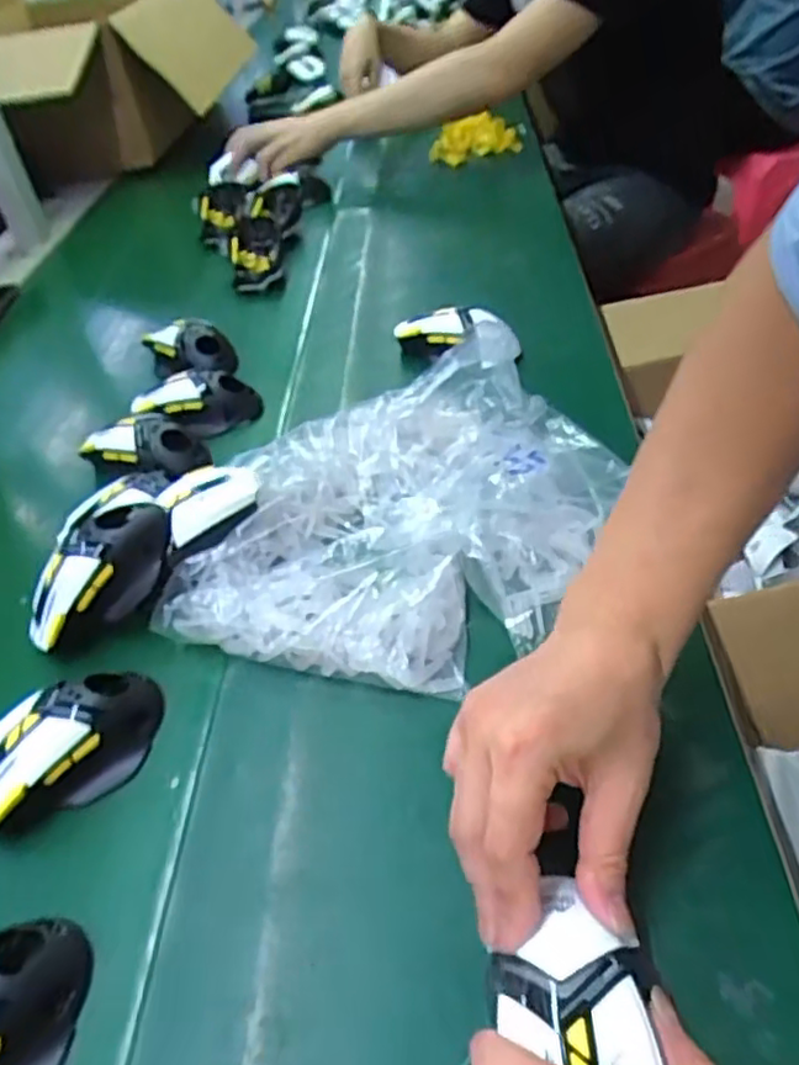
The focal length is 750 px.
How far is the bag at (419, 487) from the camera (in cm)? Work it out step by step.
Opposite edges: (503, 323), (318, 675)
True size: about 27.5 cm
Size in the image = sqrt((503 - 318)^2 + (675 - 323)^2) = 398 px
Depth = focal length * true size / size in the image = 750 * 27.5 / 398 = 51.8 cm
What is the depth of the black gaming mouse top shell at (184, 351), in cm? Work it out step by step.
Opposite edges: (145, 346), (231, 343)
True size: about 9.0 cm
Size in the image = sqrt((231 - 145)^2 + (346 - 343)^2) = 86 px
Depth = focal length * true size / size in the image = 750 * 9.0 / 86 = 78.5 cm
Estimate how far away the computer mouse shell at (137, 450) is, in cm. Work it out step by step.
Opposite edges: (79, 451), (208, 448)
True size: about 11.4 cm
Size in the image = sqrt((208 - 79)^2 + (451 - 448)^2) = 129 px
Depth = focal length * true size / size in the image = 750 * 11.4 / 129 = 66.3 cm
